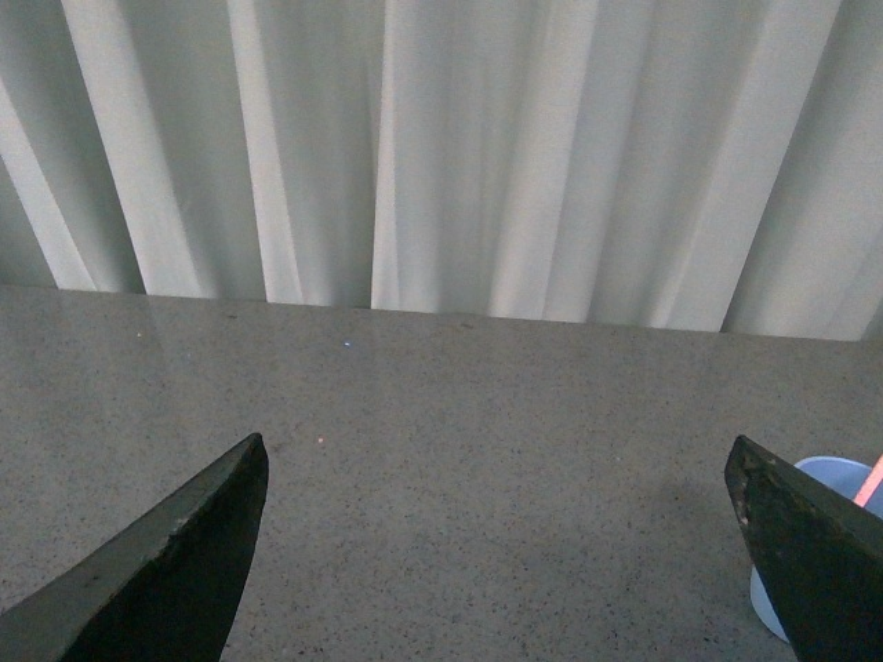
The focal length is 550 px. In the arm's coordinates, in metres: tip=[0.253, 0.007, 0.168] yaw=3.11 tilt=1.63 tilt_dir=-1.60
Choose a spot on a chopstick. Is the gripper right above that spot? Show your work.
Chopstick: at (869, 483)
Spot straight below the gripper: below the image
Error right in the image ≈ 0.227 m
Error up in the image ≈ 0.148 m
Image right, in the arm's axes = (cos(yaw), sin(yaw)) = (cos(3.11), sin(3.11)) = (-1.000, 0.032)
Image up, in the arm's axes = (-sin(yaw), cos(yaw)) = (-0.032, -1.000)
Move = error right × image right + error up × image up = 0.227 × (-1.000, 0.032) + 0.148 × (-0.032, -1.000) = (-0.232, -0.141) m
Target = tip + move = (0.253, 0.007) + (-0.232, -0.141) = (0.021, -0.134) m
Distance to move = √((-0.232)² + (-0.141)²) = 0.271 m
Lined up (within 0.02 m)? 0.271 ≥ 0.02, so no
